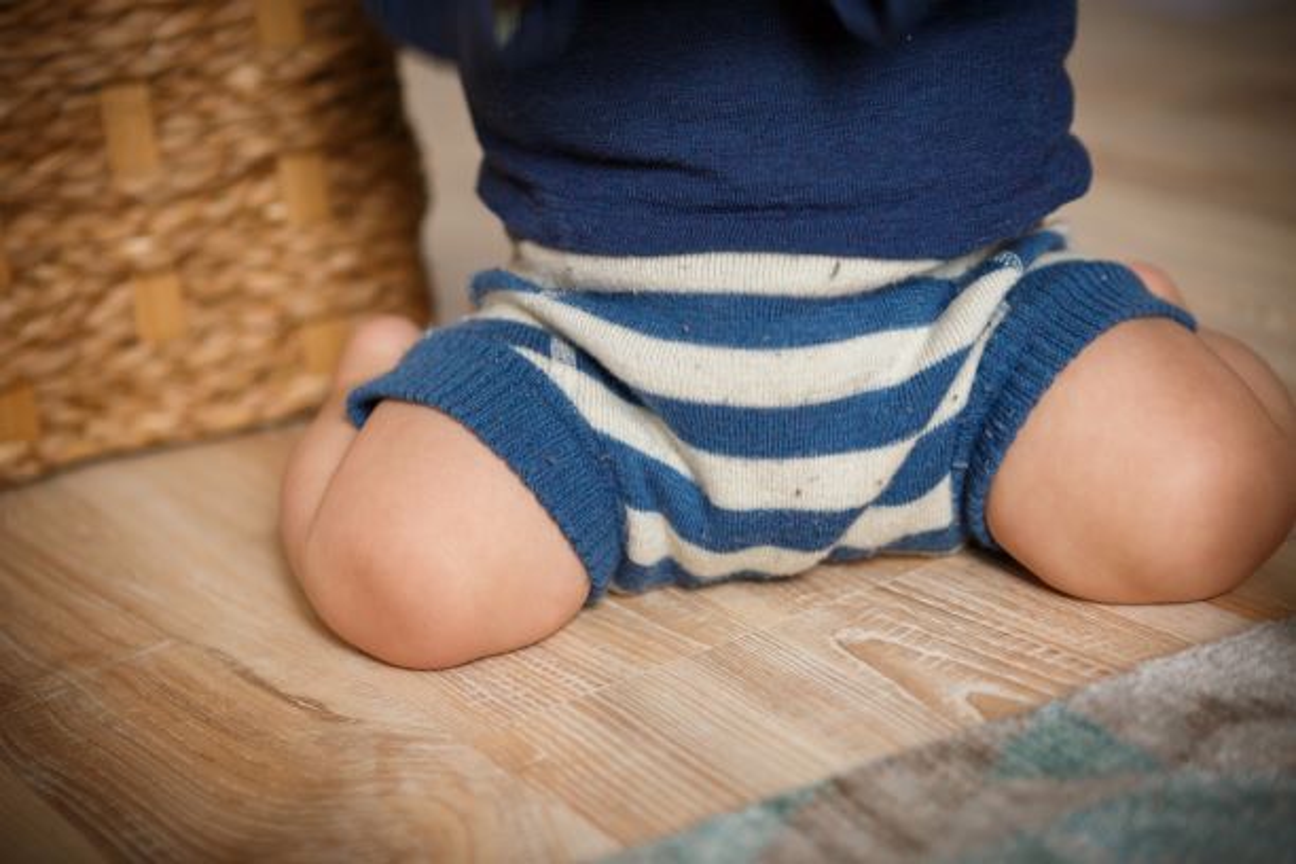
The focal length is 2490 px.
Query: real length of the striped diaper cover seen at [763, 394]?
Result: around 26 centimeters
